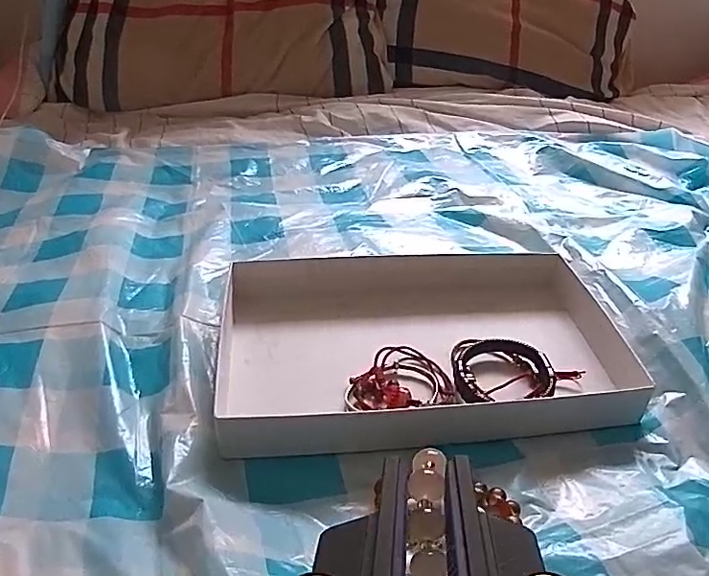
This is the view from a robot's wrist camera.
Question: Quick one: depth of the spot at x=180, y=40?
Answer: 96.7 cm

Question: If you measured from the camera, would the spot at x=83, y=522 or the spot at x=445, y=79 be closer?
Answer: The spot at x=83, y=522

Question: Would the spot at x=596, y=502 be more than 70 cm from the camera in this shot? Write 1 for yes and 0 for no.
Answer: 0

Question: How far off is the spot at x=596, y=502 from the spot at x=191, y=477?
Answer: 23.7 cm

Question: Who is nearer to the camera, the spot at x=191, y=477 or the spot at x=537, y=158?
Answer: The spot at x=191, y=477

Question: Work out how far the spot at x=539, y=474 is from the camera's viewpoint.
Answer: 33.4 cm

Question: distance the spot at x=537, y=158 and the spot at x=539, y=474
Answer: 61.8 cm

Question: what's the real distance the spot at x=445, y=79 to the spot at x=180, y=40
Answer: 50.8 cm

